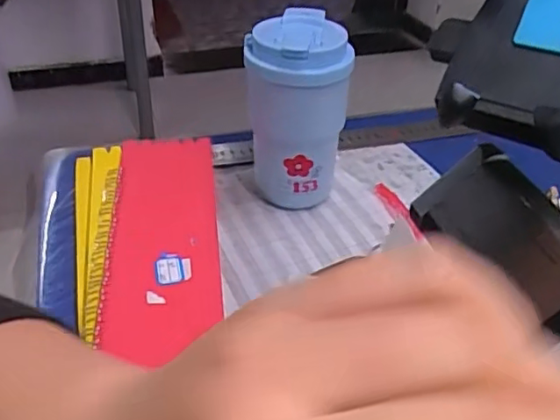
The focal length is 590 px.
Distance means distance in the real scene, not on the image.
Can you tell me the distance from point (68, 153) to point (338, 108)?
0.881ft

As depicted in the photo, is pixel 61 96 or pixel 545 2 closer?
pixel 545 2

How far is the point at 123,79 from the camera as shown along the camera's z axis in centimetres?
199.4

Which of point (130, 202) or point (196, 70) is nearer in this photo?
point (130, 202)

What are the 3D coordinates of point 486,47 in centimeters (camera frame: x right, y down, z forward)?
(7.7, -6.1, 21.7)

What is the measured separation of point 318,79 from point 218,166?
0.173 meters

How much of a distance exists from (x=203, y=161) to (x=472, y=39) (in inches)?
14.41

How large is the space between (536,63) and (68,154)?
0.466 m

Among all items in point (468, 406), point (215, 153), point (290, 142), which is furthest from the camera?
point (215, 153)

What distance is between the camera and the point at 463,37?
0.750 feet

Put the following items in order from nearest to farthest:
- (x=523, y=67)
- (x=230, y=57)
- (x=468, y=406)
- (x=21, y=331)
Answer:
1. (x=468, y=406)
2. (x=523, y=67)
3. (x=21, y=331)
4. (x=230, y=57)

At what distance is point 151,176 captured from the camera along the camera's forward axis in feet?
1.895

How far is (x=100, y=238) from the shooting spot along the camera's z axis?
45.2 cm

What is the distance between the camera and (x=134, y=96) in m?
2.034

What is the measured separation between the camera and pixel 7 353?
21.8 centimetres

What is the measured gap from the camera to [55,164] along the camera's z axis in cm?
56.5

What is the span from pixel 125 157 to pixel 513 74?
1.360ft

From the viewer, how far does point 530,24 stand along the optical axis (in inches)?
8.35

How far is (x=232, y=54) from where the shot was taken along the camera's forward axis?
2091 mm

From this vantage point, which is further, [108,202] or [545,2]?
[108,202]

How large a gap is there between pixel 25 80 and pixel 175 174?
1.696 m

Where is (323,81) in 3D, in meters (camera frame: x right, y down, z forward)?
(0.033, -0.098, 0.448)

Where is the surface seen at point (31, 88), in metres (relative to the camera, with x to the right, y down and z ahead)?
(-0.861, -0.420, 2.055)
